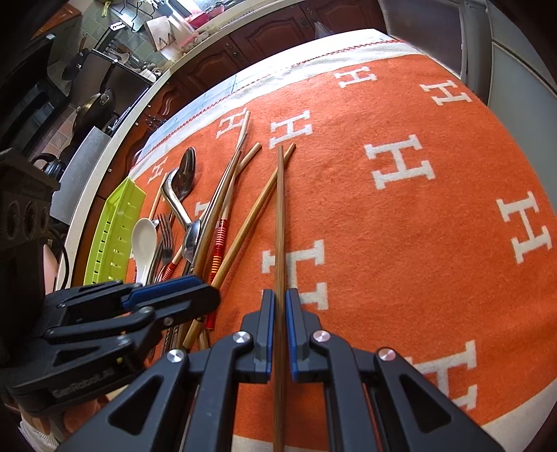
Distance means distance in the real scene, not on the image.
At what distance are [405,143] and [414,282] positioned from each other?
105mm

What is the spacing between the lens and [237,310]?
0.146 m

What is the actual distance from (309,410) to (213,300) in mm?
93

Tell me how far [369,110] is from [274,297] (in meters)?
0.180

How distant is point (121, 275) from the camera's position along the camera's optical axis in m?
0.245

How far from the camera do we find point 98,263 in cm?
28.4

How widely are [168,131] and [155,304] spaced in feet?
1.562

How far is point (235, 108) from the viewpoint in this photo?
27.0cm

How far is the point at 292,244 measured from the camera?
14.5 centimetres

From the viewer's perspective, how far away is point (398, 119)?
140 millimetres

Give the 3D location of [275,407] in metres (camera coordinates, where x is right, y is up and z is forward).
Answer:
(-0.002, -0.102, 0.100)

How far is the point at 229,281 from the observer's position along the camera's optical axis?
0.159m

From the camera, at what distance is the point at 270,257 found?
15.0 centimetres

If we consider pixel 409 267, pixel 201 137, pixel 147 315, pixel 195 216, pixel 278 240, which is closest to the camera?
pixel 147 315

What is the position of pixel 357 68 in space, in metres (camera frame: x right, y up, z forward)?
(0.100, 0.218, 0.191)

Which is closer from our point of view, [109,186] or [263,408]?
[263,408]

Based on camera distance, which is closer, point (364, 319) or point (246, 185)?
point (364, 319)
